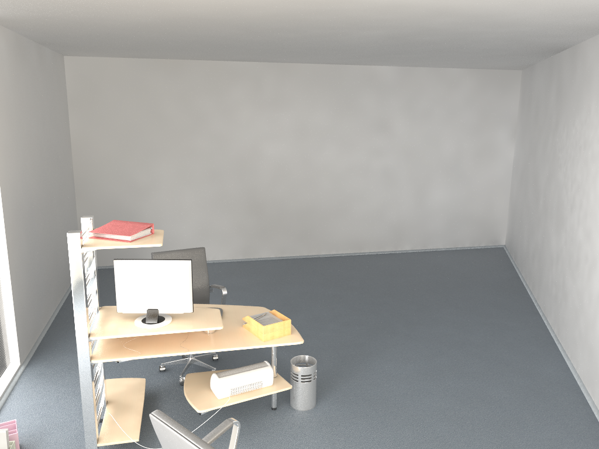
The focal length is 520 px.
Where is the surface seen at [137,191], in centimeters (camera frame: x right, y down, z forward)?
(-236, -48, 755)

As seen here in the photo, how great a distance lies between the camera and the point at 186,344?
11.6ft

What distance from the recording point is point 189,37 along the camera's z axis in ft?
16.8

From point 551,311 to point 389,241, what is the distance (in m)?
3.29

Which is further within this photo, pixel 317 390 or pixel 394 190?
pixel 394 190

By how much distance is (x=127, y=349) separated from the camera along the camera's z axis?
3.45 metres

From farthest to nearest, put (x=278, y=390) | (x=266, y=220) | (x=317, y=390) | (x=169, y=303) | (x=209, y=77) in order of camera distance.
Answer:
(x=266, y=220) > (x=209, y=77) > (x=317, y=390) > (x=278, y=390) > (x=169, y=303)

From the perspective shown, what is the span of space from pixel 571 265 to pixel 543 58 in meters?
3.04

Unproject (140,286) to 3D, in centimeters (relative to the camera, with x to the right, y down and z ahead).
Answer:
(-106, 42, 346)

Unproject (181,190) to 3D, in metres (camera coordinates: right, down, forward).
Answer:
(-1.76, -0.51, 7.69)

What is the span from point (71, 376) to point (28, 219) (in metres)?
1.62

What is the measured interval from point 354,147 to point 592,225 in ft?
13.8

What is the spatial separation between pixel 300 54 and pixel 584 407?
4824 mm

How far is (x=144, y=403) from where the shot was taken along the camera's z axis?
414 centimetres

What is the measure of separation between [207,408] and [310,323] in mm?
2290

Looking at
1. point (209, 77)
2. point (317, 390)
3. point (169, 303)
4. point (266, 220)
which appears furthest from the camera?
point (266, 220)

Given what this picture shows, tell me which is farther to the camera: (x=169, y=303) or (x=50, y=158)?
(x=50, y=158)

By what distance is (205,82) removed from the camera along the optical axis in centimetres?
745

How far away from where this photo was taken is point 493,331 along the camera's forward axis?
5568mm

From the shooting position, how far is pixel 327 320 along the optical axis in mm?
5819

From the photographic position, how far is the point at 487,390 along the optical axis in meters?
4.38

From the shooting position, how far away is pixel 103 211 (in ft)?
24.6

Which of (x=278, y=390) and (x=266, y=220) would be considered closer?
(x=278, y=390)
